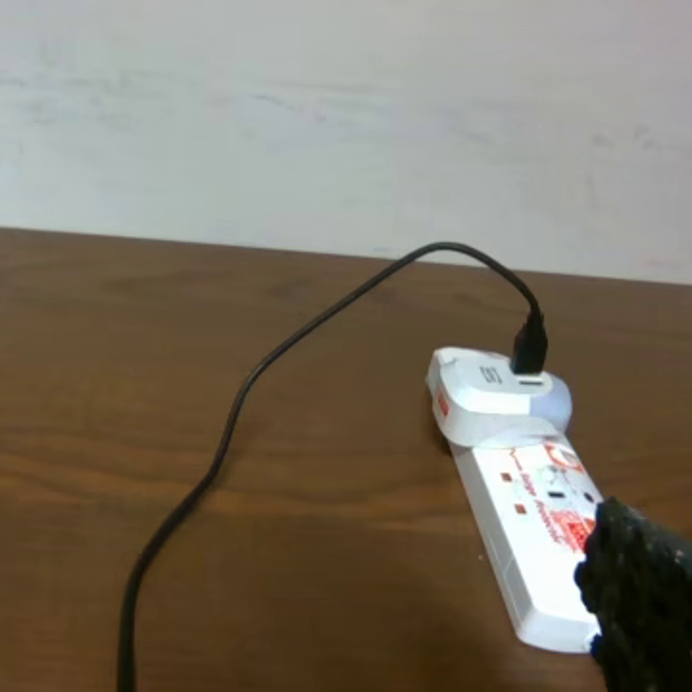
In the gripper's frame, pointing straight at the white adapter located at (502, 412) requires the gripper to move down.
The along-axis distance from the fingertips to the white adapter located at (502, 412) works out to 8.2 inches.
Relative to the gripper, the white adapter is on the right.
